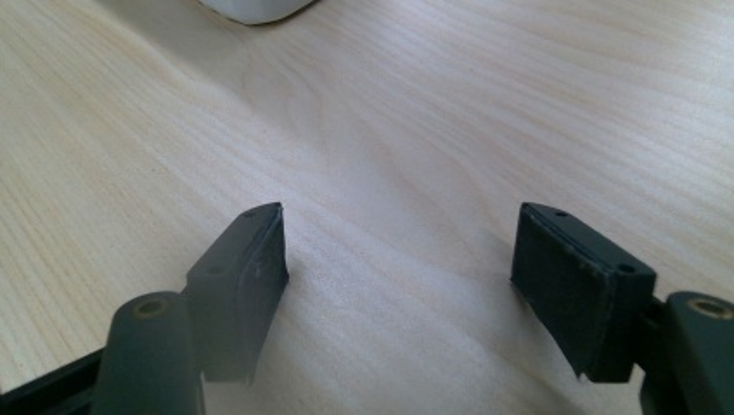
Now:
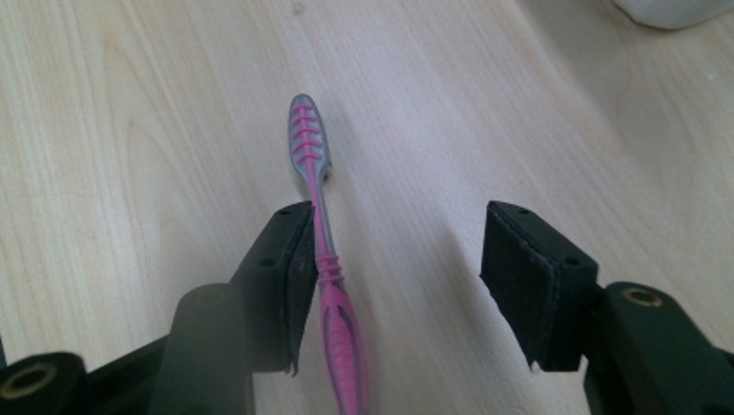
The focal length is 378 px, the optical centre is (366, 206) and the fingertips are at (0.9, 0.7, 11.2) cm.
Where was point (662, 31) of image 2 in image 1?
[271, 26]
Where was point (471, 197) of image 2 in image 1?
[97, 200]
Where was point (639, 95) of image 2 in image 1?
[262, 71]
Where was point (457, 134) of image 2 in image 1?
[82, 149]
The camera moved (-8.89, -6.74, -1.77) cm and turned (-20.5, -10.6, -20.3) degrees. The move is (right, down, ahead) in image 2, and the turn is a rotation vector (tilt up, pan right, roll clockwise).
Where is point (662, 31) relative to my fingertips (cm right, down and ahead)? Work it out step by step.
Match in image 1: (271, 26)
Lens distortion: small
Without the rotation = (271, 26) rotated by (20.5, 10.6, 20.3) degrees = (440, -195)
Disparity in y = -195 - 31 = -226 px
Pixels from centre = -195 - 206 = -401 px
Depth = (focal length * move down - pixels from centre * move ahead) / disparity = (378 * (-6.74) - (-401) * (-1.77)) / (-226) = (-2547.72 - 709.77) / (-226) = -3257.49 / (-226) = 14.4 cm
Right of the camera: about 11.4 cm
Down from the camera: about -6.8 cm
Offset = (right, down, depth) - fingertips = (11.4, -6.8, 14.4) - (0.9, 0.7, 11.2) = (10.5, -7.5, 3.2) cm
Between the fingers? no
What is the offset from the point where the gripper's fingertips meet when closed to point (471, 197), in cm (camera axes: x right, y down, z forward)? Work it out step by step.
Match in image 1: (97, 200)
Lens distortion: small
Without the rotation = (97, 200) rotated by (20.5, 10.6, 20.3) degrees = (209, -16)
Disparity in x = 209 - 471 = -262 px
Pixels from centre = 209 - 366 = -157 px
Depth = (focal length * move right - pixels from centre * move ahead) / disparity = (378 * (-8.89) - (-157) * (-1.77)) / (-262) = (-3360.42 - 277.89) / (-262) = -3638.31 / (-262) = 13.9 cm
Right of the camera = (x - centre x) * depth / focal length = (471 - 366) * 13.9 / 378 = 3.9 cm
Down from the camera = (y - centre y) * depth / focal length = (197 - 206) * 13.9 / 378 = -0.3 cm
Offset = (right, down, depth) - fingertips = (3.9, -0.3, 13.9) - (0.9, 0.7, 11.2) = (3.0, -1.0, 2.7) cm
Between the fingers? no
